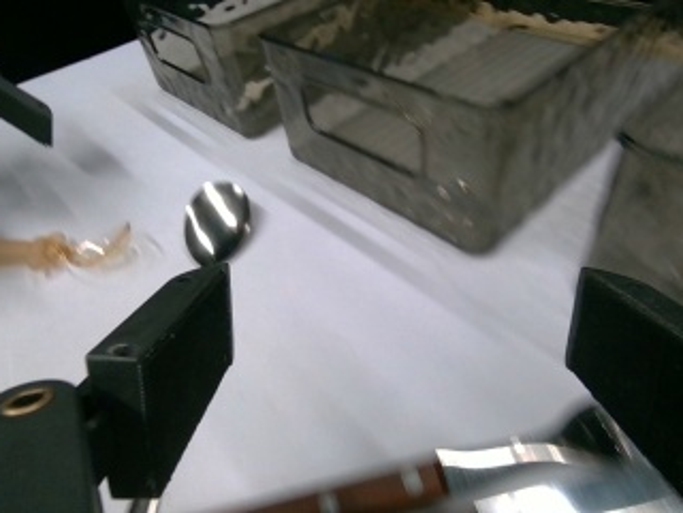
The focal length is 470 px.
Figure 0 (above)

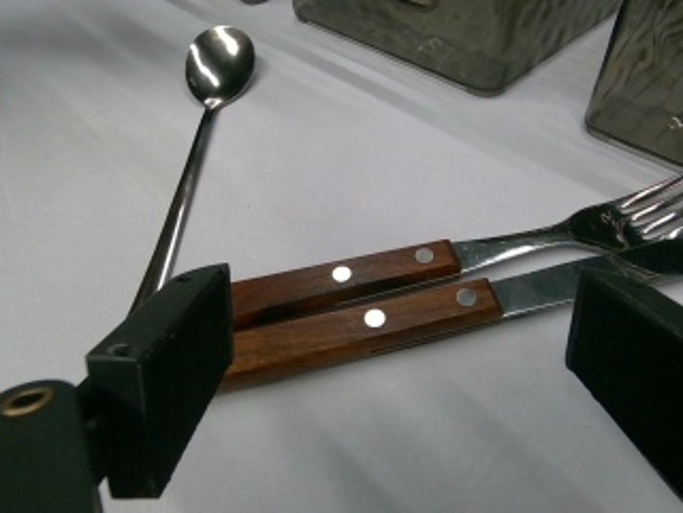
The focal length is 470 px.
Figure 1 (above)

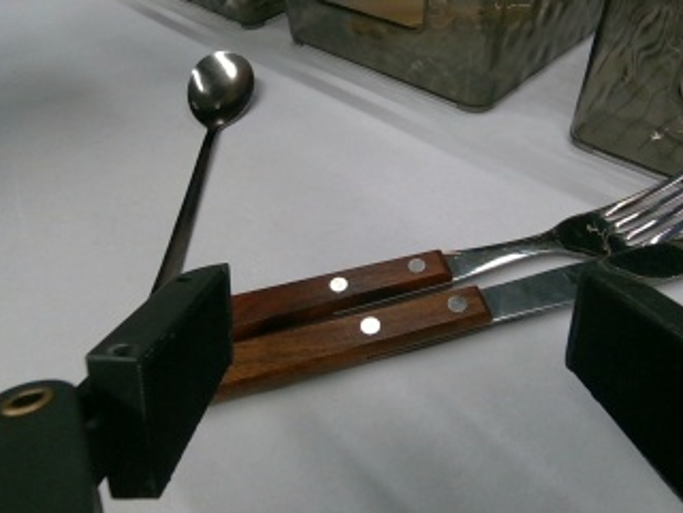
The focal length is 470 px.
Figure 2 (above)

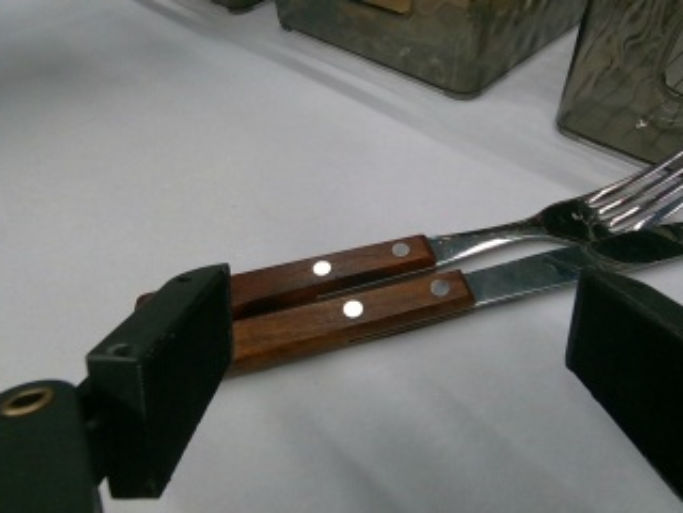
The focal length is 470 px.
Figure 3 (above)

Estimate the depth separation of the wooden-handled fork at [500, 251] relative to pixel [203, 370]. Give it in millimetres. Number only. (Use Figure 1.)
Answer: 73
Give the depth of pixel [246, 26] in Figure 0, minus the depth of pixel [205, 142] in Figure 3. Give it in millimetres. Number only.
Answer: 55
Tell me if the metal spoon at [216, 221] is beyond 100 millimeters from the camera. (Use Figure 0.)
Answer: Yep.
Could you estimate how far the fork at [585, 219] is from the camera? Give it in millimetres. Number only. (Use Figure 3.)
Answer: 164
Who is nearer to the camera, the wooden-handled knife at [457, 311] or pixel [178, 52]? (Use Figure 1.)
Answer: wooden-handled knife at [457, 311]
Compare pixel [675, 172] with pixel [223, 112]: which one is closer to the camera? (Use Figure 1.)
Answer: pixel [675, 172]
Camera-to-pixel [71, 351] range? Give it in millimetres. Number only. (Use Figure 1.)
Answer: 147
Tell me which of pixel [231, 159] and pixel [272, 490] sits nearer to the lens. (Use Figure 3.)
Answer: pixel [272, 490]
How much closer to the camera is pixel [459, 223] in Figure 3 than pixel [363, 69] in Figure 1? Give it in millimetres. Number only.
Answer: 69
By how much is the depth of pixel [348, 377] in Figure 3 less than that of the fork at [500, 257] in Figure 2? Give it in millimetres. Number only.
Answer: 24
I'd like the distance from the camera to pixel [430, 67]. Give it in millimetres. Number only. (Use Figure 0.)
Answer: 359
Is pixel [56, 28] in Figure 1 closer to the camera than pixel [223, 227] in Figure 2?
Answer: Nope.
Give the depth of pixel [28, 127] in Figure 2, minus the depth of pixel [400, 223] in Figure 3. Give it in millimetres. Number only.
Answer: 94
